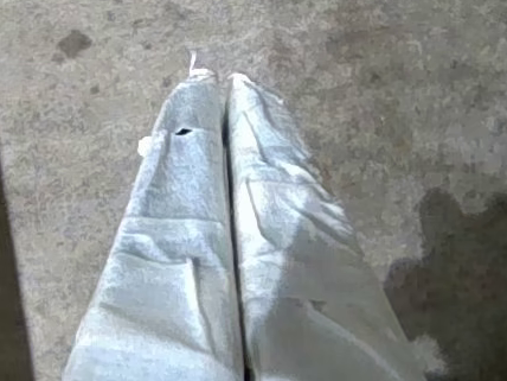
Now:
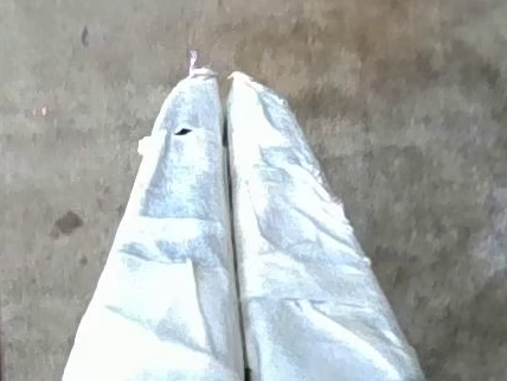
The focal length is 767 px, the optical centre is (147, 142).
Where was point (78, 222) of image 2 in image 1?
[85, 42]
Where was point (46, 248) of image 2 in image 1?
[49, 76]
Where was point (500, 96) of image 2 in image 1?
out of view
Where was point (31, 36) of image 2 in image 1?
out of view
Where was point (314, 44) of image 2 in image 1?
out of view
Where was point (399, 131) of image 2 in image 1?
out of view
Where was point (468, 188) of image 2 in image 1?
out of view
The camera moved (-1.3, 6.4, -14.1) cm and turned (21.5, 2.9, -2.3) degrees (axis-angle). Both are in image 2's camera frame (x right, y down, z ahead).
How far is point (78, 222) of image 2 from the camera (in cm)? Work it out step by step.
In image 1: (85, 42)
Lens distortion: small
Without the rotation = (85, 42) rotated by (-21.5, -2.9, 2.3) degrees = (42, 331)
Parallax in y = 331 - 222 = 109 px
Pixels from centre = 331 - 142 = 189 px
Depth = (focal length * move down - pixels from centre * move ahead) / parallax = (767 * 6.4 - 189 * (-14.1)) / 109 = (4908.8 - (-2664.9)) / 109 = 7573.7 / 109 = 69.5 cm
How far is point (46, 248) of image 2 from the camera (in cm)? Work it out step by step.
In image 1: (49, 76)
Lens distortion: small
Without the rotation = (49, 76) rotated by (-21.5, -2.9, 2.3) degrees = (1, 366)
Parallax in y = 366 - 248 = 118 px
Pixels from centre = 366 - 142 = 224 px
Depth = (focal length * move down - pixels from centre * move ahead) / parallax = (767 * 6.4 - 224 * (-14.1)) / 118 = (4908.8 - (-3158.4)) / 118 = 8067.2 / 118 = 68.4 cm
